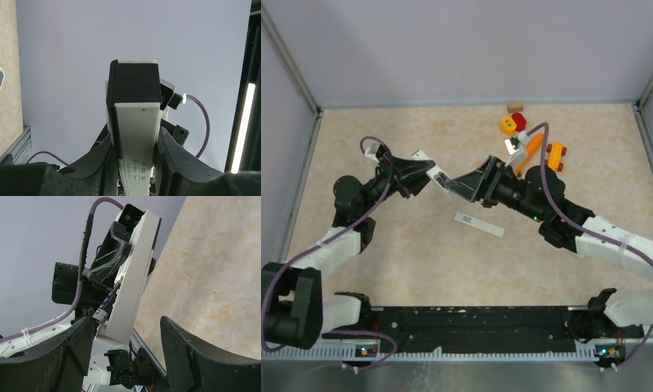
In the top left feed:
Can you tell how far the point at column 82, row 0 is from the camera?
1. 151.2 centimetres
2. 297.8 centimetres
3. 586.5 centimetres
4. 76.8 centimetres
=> 4
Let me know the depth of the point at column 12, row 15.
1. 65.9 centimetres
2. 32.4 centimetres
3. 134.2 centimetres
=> 1
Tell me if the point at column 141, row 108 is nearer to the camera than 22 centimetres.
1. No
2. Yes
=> 2
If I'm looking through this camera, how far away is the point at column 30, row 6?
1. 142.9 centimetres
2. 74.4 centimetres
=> 2
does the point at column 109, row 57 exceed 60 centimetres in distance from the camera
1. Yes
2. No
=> 1
